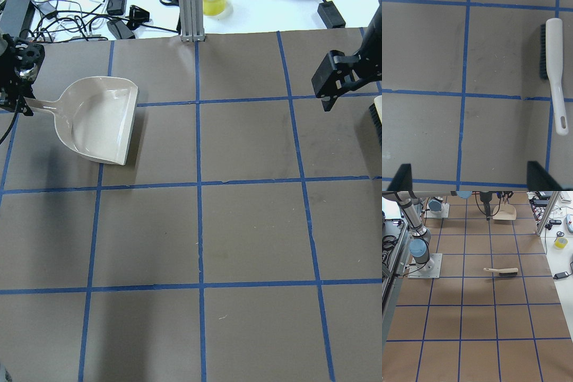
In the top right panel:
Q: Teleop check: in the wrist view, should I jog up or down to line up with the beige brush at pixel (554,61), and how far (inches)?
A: Up by 4.5 inches
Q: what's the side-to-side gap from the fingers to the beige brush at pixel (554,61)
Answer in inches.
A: Right by 8.8 inches
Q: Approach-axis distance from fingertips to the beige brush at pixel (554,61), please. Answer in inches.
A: ~11.9 inches
